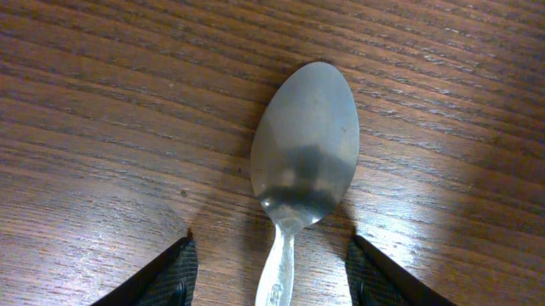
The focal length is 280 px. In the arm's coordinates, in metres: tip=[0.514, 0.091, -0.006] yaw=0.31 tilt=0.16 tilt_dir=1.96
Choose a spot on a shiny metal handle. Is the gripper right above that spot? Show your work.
Shiny metal handle: at (275, 286)
Where the gripper would land: (270, 251)
Offset right in the image ≈ 0.001 m
Offset up in the image ≈ -0.006 m
Image right, in the arm's axes = (cos(yaw), sin(yaw)) = (cos(0.31), sin(0.31)) = (0.952, 0.305)
Image up, in the arm's axes = (-sin(yaw), cos(yaw)) = (-0.305, 0.952)
Move = offset right × image right + offset up × image up = 0.001 × (0.952, 0.305) + (-0.006) × (-0.305, 0.952) = (0.003, -0.005) m
New position = tip + move = (0.514, 0.091) + (0.003, -0.005) = (0.517, 0.086) m
Length of the move = √(0.003² + (-0.005)²) = 0.006 m
Lined up (within 0.02 m)? 0.006 < 0.02, so yes
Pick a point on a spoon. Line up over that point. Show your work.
Spoon: at (305, 145)
Where the gripper would land: (270, 251)
Offset right in the image ≈ 0.009 m
Offset up in the image ≈ 0.040 m
Image right, in the arm's axes = (cos(yaw), sin(yaw)) = (cos(0.31), sin(0.31)) = (0.952, 0.305)
Image up, in the arm's axes = (-sin(yaw), cos(yaw)) = (-0.305, 0.952)
Move = offset right × image right + offset up × image up = 0.009 × (0.952, 0.305) + 0.040 × (-0.305, 0.952) = (-0.004, 0.041) m
New position = tip + move = (0.514, 0.091) + (-0.004, 0.041) = (0.510, 0.132) m
Length of the move = √((-0.004)² + 0.041²) = 0.041 m
Lined up before the move (within 0.02 m)? 0.041 ≥ 0.02, so no
